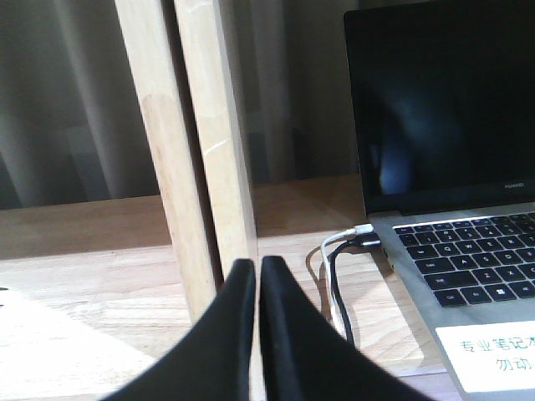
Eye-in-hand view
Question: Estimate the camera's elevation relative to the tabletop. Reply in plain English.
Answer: The lens's height over the tabletop is 23.0cm.

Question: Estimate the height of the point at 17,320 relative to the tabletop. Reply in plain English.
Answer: Relative to the tabletop, the height of the point at 17,320 is 0.0cm.

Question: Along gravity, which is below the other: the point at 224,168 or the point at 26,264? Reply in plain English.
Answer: Of the point at 224,168 and the point at 26,264, the point at 26,264 is lower.

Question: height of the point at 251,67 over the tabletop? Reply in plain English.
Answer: Relative to the tabletop, the height of the point at 251,67 is 14.4cm.

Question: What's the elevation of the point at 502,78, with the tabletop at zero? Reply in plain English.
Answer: The point at 502,78 is 12.5cm above the tabletop.

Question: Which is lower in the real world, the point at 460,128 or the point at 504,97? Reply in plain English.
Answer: Of the point at 460,128 and the point at 504,97, the point at 460,128 is lower.

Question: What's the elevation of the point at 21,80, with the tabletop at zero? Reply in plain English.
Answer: Measured up from the tabletop, the point at 21,80 is at 16.1cm.

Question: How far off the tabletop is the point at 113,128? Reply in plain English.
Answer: The point at 113,128 is 8.0cm above the tabletop.

